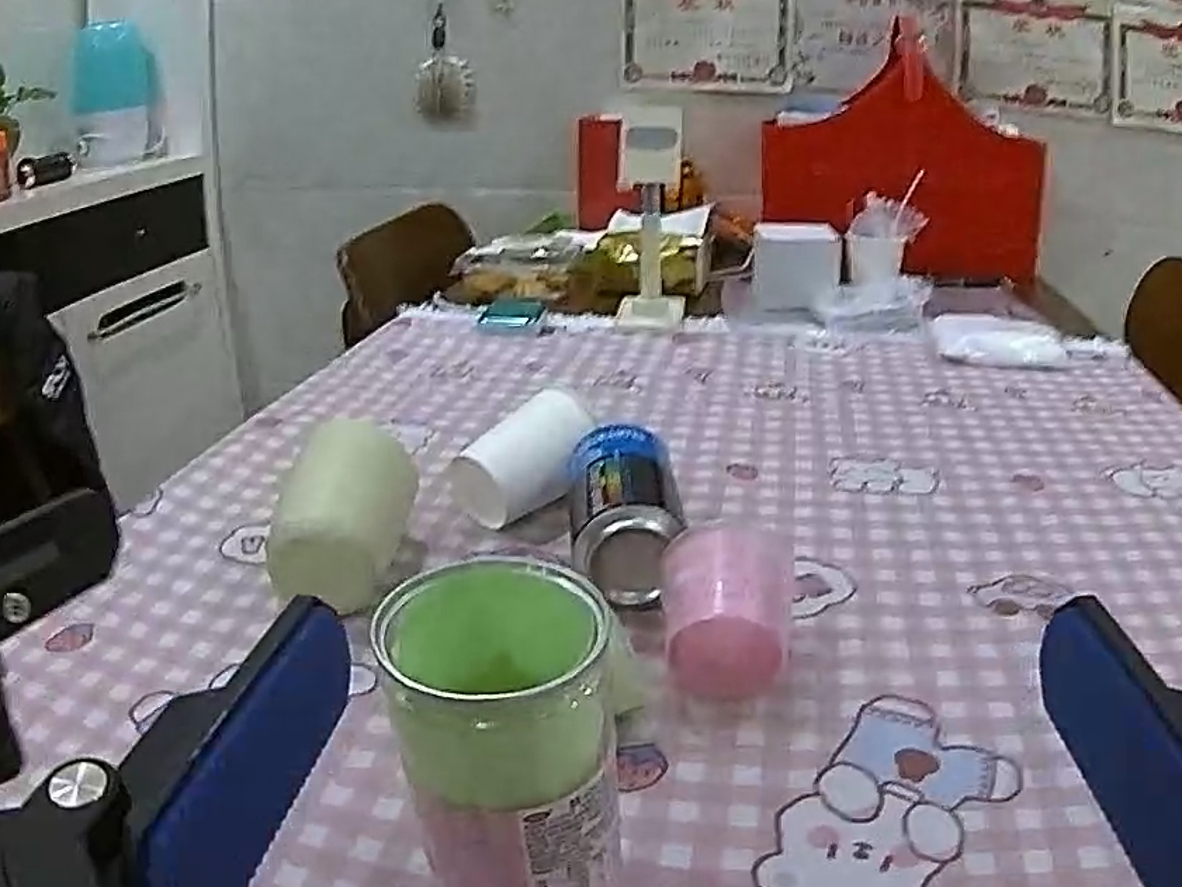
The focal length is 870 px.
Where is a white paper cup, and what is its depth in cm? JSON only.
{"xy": [510, 470], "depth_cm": 52.3}
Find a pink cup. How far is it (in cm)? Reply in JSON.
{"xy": [730, 578], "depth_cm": 39.7}
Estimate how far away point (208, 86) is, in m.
1.446
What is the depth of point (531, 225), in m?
1.477
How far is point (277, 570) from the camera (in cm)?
41.4
